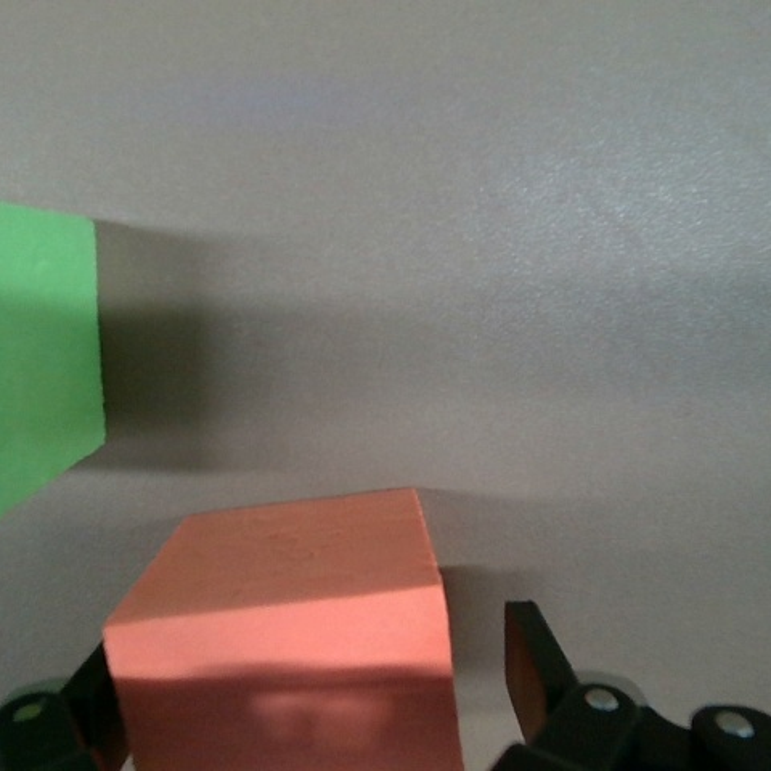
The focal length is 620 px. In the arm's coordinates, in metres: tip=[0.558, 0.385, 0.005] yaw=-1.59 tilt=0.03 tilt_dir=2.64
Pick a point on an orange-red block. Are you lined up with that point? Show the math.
Orange-red block: pixel (286, 619)
Where the gripper would land: (335, 614)
Offset right in the picture ≈ -0.005 m
Offset up in the picture ≈ 0.027 m
Picture right, in the arm's axes = (cos(yaw), sin(yaw)) = (cos(-1.59), sin(-1.59)) = (-0.019, -1.000)
Picture up, in the arm's axes = (-sin(yaw), cos(yaw)) = (1.000, -0.019)
Move = offset right · picture right + offset up · picture up = -0.005 · (-0.019, -1.000) + 0.027 · (1.000, -0.019) = (0.027, 0.004) m
Goal = tip + move = (0.558, 0.385) + (0.027, 0.004) = (0.585, 0.389) m
Distance to move = √(0.027² + 0.004²) = 0.027 m
Lined up (within 0.02 m)? 0.027 ≥ 0.02, so no
